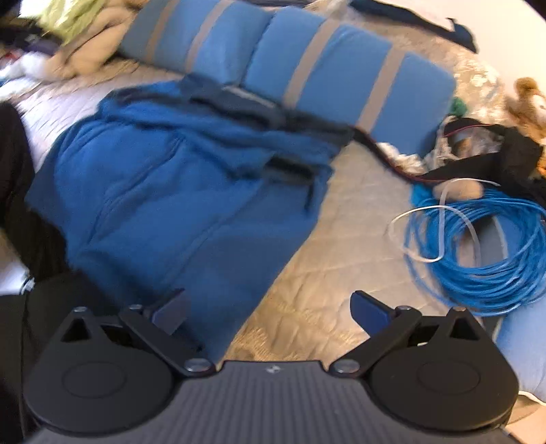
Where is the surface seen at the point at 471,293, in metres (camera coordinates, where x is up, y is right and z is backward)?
(-0.092, 0.296, -0.289)

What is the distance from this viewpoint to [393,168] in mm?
558

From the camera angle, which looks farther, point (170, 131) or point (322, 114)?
point (322, 114)

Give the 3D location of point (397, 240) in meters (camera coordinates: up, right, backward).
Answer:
(-0.014, 0.207, -0.392)

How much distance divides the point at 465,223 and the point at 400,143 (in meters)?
0.27

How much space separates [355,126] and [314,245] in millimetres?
436

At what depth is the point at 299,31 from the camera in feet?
1.86

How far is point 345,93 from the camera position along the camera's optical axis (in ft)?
1.92

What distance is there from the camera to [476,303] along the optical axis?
0.920ft

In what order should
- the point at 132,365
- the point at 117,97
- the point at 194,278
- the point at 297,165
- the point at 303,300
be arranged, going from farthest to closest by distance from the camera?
1. the point at 117,97
2. the point at 297,165
3. the point at 303,300
4. the point at 194,278
5. the point at 132,365

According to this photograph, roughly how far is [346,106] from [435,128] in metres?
0.25

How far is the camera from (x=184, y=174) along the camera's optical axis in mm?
338

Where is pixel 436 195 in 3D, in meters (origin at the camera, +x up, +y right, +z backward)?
(0.082, 0.373, -0.490)

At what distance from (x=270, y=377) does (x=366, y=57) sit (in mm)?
732

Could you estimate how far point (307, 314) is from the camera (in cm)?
28.3

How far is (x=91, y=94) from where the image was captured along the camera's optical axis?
1.691 feet

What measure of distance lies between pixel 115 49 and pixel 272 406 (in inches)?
45.69

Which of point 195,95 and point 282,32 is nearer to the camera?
point 195,95

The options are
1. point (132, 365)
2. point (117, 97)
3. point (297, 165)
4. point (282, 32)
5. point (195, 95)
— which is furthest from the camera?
point (282, 32)

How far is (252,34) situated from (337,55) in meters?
0.29

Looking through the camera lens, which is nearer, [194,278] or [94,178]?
[194,278]

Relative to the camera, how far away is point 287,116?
49.9 centimetres

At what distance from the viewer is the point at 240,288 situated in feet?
0.70
